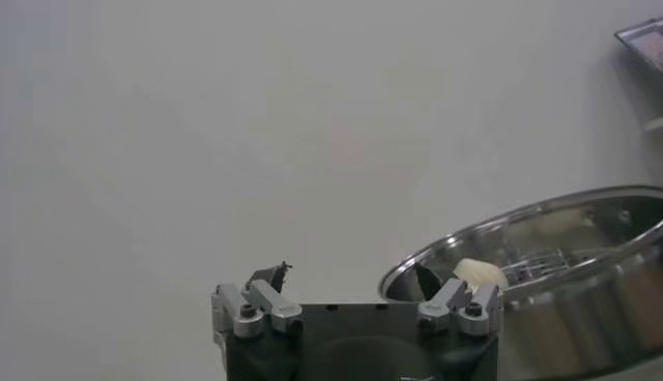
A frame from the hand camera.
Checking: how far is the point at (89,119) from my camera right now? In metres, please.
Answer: around 0.615 metres
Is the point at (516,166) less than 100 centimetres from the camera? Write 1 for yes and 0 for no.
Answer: 1
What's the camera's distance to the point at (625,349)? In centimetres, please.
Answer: around 22.1 centimetres
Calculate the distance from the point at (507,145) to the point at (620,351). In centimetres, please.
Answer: around 65.0 centimetres
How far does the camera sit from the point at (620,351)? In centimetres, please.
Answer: around 22.1 centimetres
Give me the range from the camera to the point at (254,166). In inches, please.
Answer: around 26.2 inches
